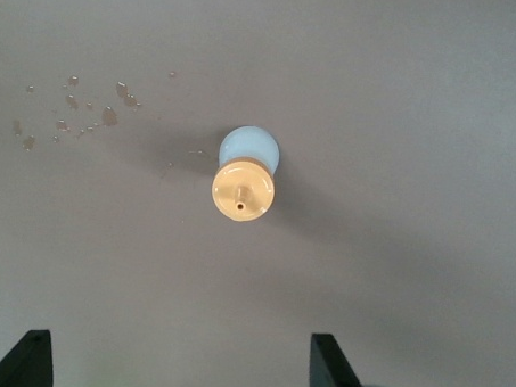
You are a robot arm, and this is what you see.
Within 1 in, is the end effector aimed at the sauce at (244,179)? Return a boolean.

False

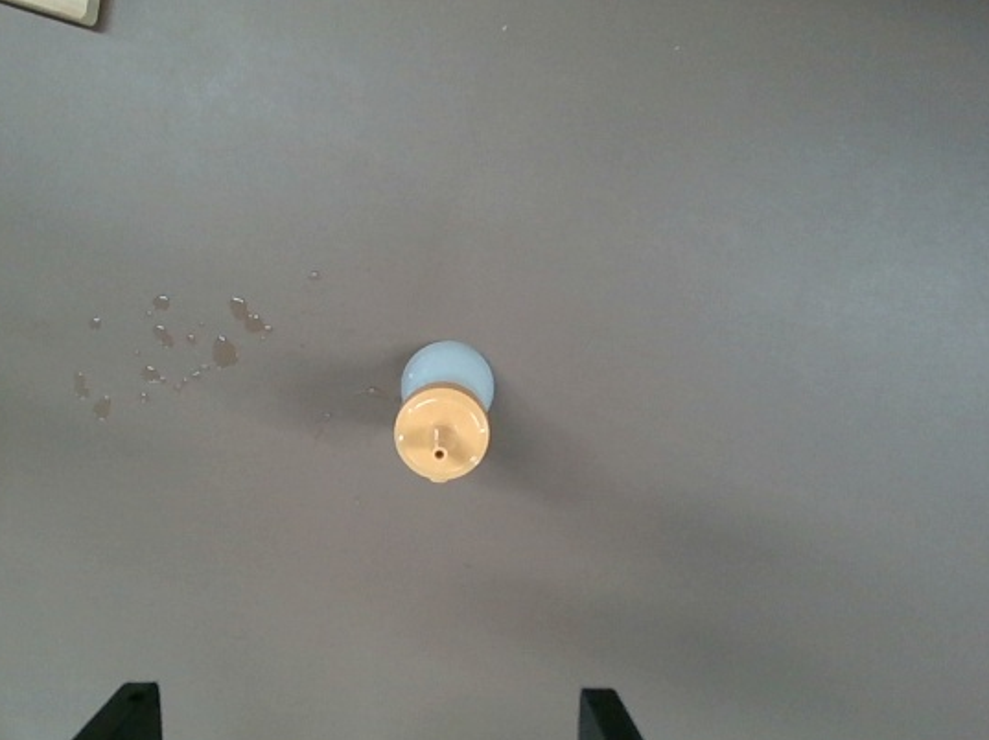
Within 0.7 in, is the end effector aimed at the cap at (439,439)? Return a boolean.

False

